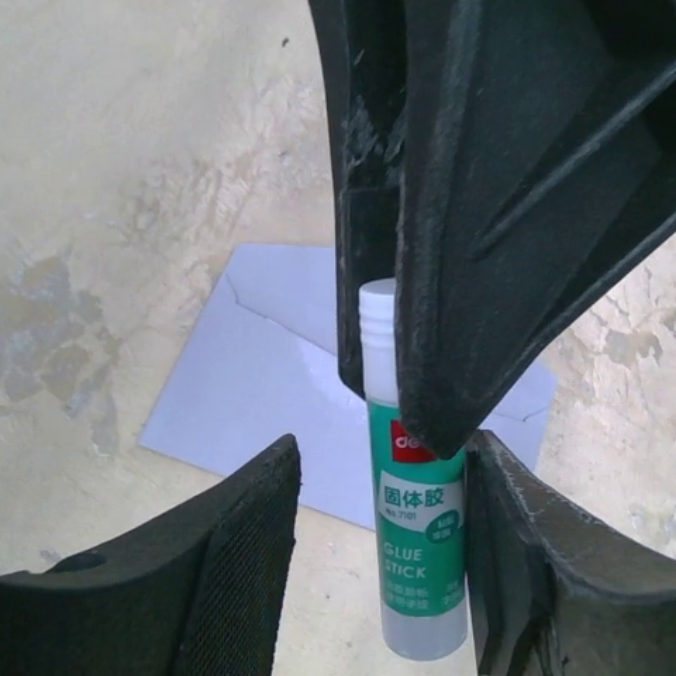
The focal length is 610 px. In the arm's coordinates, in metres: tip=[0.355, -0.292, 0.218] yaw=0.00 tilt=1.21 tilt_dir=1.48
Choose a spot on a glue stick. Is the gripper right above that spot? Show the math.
Glue stick: at (417, 479)
Where the gripper would land: (388, 442)
Error right in the image ≈ 0.000 m
Error up in the image ≈ -0.013 m
Image right, in the arm's axes = (cos(yaw), sin(yaw)) = (cos(0.00), sin(0.00)) = (1.000, 0.000)
Image up, in the arm's axes = (-sin(yaw), cos(yaw)) = (0.000, 1.000)
Move = error right × image right + error up × image up = 0.000 × (1.000, 0.000) + (-0.013) × (0.000, 1.000) = (0.000, -0.013) m
Goal = tip + move = (0.355, -0.292) + (0.000, -0.013) = (0.355, -0.305) m
Length of the move = √(0.000² + (-0.013)²) = 0.013 m
Lined up (within 0.02 m)? 0.013 < 0.02, so yes
